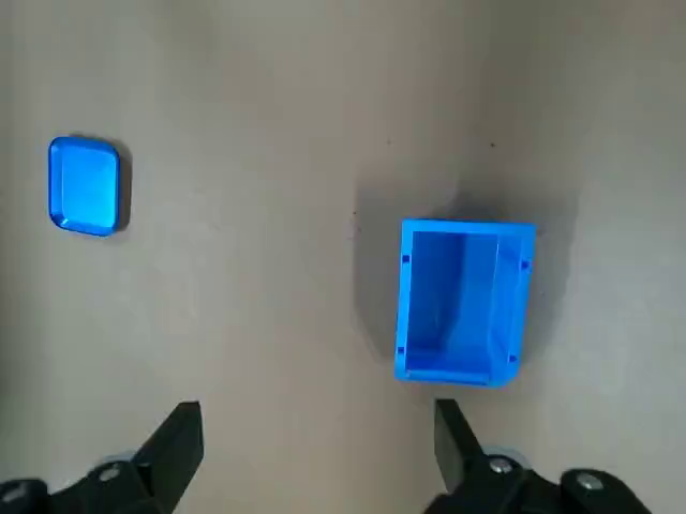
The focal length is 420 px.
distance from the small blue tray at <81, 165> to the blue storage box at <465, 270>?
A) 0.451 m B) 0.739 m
A)
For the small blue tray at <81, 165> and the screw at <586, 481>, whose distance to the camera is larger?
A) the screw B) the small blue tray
B)
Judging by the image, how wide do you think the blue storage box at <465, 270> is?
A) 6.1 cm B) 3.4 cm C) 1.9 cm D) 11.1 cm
D)
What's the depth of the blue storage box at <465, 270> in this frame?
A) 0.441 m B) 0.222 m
A)
